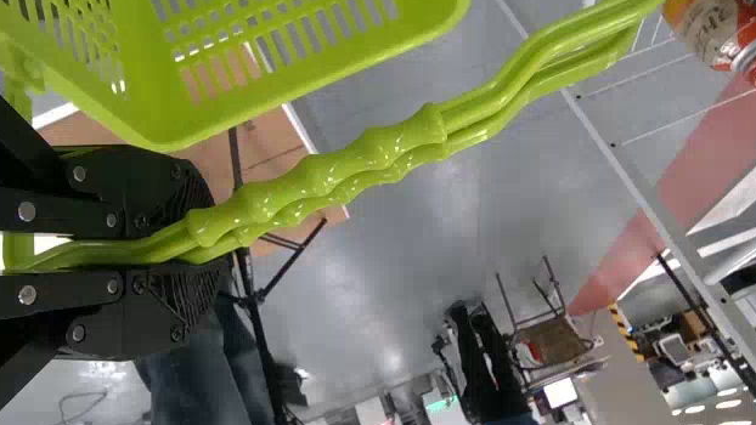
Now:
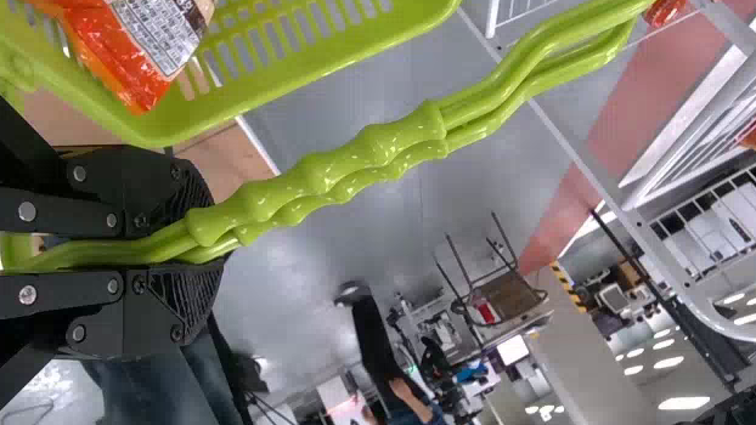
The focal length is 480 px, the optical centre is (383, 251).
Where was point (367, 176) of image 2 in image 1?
moved
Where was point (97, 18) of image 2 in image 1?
moved
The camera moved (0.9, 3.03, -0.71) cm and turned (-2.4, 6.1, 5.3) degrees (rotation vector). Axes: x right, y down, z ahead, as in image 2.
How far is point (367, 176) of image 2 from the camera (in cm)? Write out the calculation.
Same point in image 1: it moved, so can't triangulate
Depth by eye ≈ 17.1 cm
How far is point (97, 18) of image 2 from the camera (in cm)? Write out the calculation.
Same point in image 1: it moved, so can't triangulate
Depth by eye ≈ 23.5 cm
